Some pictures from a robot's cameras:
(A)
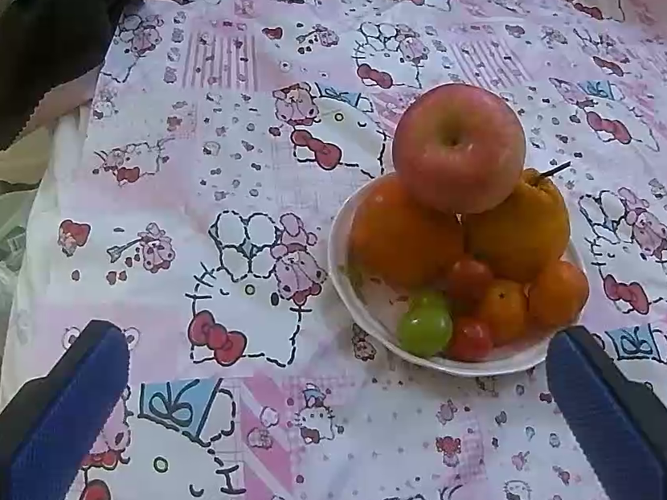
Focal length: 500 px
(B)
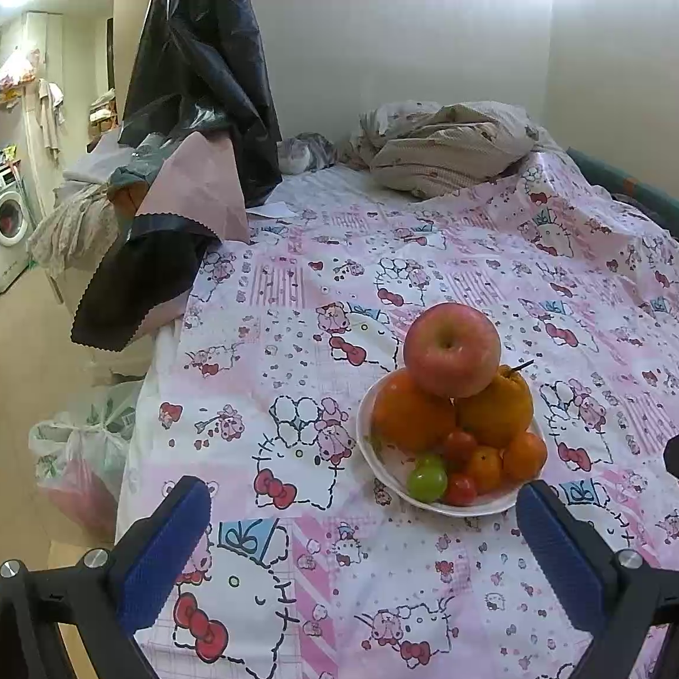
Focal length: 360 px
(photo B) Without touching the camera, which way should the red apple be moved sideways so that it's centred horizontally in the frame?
left
